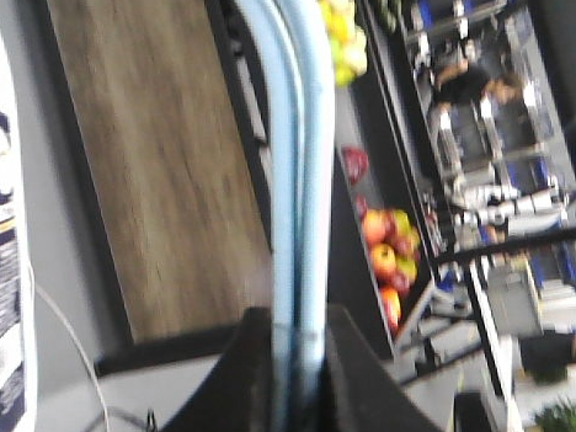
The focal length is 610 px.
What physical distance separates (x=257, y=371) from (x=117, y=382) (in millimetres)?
1564

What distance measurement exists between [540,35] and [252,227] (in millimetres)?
1025

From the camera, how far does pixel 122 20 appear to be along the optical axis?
53.86 inches

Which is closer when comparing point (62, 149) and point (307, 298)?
point (307, 298)

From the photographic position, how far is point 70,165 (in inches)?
59.77

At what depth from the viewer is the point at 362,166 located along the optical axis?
53.14 inches

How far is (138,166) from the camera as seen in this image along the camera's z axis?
1403 mm

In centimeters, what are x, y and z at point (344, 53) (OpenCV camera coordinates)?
(14.0, -40.9, 151.4)

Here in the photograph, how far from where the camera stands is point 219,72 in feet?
4.31

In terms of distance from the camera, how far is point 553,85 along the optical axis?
1635 mm

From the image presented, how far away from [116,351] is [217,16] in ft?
2.75

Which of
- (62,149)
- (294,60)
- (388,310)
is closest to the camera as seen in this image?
(294,60)

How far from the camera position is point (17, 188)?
225 mm

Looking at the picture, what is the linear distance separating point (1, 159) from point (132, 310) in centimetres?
129.8

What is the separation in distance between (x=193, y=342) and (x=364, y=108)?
2.790ft

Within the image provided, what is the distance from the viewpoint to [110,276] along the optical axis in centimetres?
148.6

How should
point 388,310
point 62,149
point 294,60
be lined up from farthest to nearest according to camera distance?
point 62,149 → point 388,310 → point 294,60

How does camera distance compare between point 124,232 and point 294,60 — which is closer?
point 294,60

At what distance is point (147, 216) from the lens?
1408 millimetres

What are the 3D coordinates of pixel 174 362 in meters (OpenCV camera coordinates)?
(-0.261, 0.336, 1.414)

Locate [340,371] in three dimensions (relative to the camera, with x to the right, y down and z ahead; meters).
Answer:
(0.008, 0.023, 0.091)

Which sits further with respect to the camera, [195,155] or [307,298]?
[195,155]

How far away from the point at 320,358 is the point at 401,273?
1387 mm
